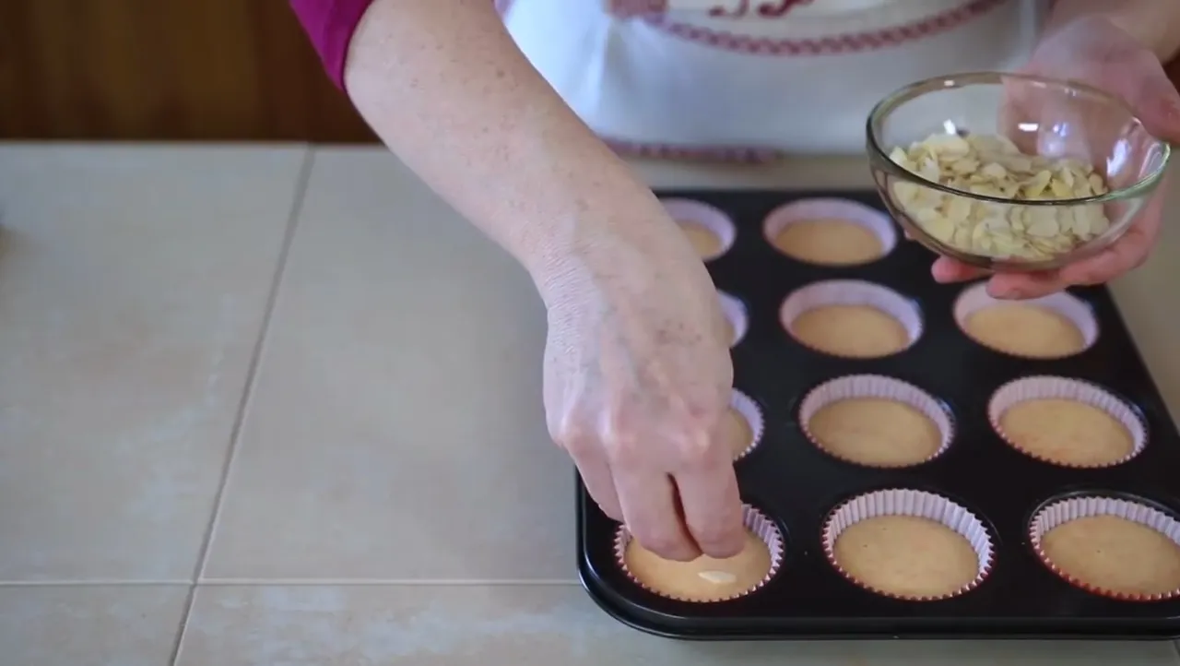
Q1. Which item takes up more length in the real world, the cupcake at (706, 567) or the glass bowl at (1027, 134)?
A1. the glass bowl

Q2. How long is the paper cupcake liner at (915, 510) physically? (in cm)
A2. approximately 7.0 cm

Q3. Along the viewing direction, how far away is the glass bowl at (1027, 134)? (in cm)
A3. approximately 88.9 cm

